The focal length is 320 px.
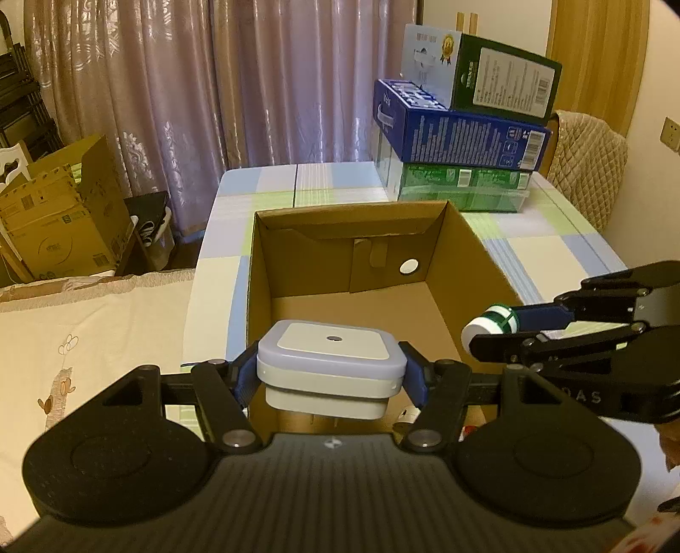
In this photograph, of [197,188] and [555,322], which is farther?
[197,188]

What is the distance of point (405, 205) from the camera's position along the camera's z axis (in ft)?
1.06

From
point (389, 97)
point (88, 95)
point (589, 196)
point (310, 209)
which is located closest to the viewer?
point (310, 209)

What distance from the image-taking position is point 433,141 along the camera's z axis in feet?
1.44

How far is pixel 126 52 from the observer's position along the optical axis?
3.013ft

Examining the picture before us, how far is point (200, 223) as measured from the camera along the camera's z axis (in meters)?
1.60

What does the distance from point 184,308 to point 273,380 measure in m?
0.69

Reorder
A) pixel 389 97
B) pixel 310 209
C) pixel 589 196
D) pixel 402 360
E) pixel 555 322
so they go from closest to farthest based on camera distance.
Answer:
1. pixel 402 360
2. pixel 555 322
3. pixel 310 209
4. pixel 389 97
5. pixel 589 196

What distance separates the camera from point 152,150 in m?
1.30

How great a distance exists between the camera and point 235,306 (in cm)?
38.3

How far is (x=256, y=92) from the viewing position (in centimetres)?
119.4

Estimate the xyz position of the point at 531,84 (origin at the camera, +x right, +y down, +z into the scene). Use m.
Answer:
(0.313, -0.294, 0.368)

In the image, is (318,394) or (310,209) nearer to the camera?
(318,394)

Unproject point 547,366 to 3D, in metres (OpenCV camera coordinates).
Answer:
(0.097, 0.043, 0.116)

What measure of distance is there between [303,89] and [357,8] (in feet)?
1.47

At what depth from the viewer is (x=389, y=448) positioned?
0.188 ft

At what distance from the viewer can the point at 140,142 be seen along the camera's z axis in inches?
49.08

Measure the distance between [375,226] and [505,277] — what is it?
0.477ft

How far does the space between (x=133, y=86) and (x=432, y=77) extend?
1322mm

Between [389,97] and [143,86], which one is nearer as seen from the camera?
[389,97]

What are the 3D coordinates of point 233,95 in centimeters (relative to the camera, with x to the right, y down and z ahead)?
(-41.8, -73.2, 114.5)

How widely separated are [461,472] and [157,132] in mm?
1620

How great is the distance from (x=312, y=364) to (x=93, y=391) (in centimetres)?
72.5
